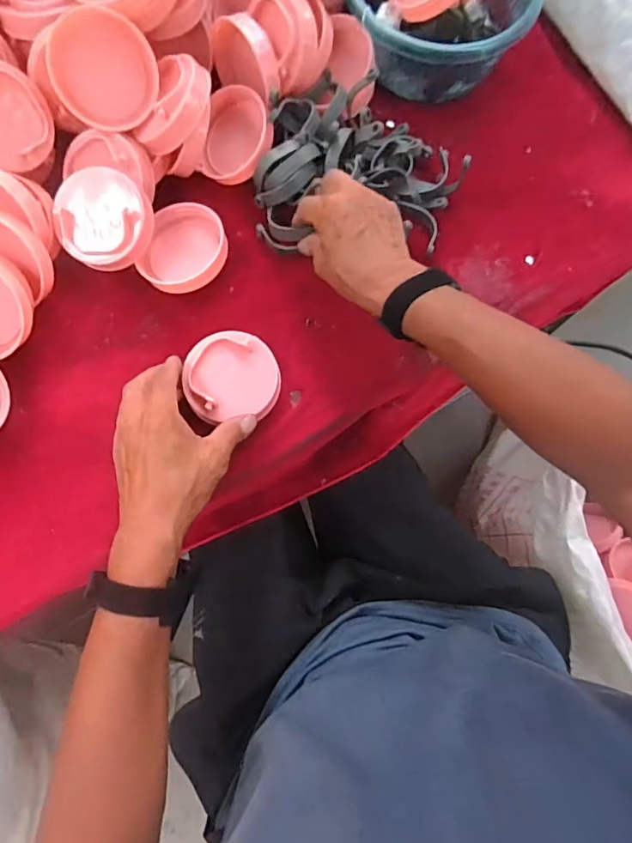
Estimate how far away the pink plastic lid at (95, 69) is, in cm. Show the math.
Edges: (103, 7), (103, 130)
Actual span ≈ 11.4 cm
Apparent span = 130 - 7 = 123 px
Focal length ≈ 500 px
Distance = focal length × actual span / apparent span = 500 × 11.4 / 123 = 46.3 cm
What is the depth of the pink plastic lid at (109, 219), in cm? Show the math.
Edges: (102, 166), (102, 271)
Actual span ≈ 10.1 cm
Apparent span = 271 - 166 = 105 px
Distance = focal length × actual span / apparent span = 500 × 10.1 / 105 = 48.1 cm
